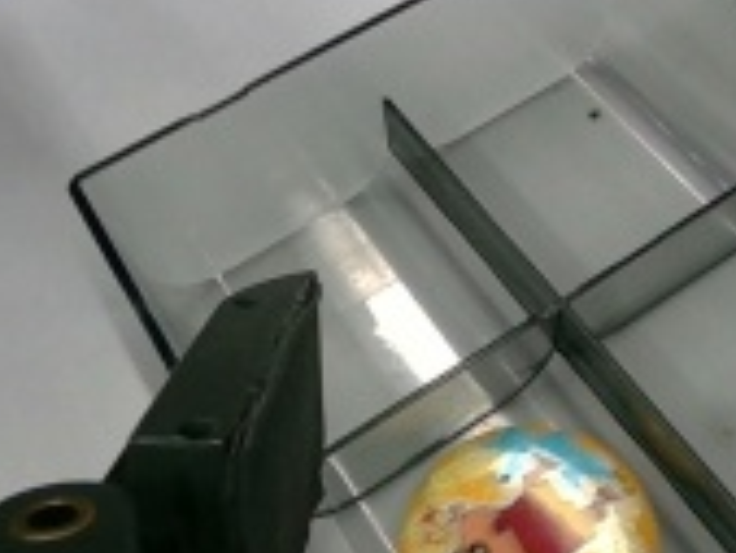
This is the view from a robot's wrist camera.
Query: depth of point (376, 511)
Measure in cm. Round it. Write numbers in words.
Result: Seventeen centimetres
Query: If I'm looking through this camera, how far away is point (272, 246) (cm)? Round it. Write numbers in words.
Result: Twenty-one centimetres
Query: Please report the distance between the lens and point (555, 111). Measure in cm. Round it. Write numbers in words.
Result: Twenty-one centimetres
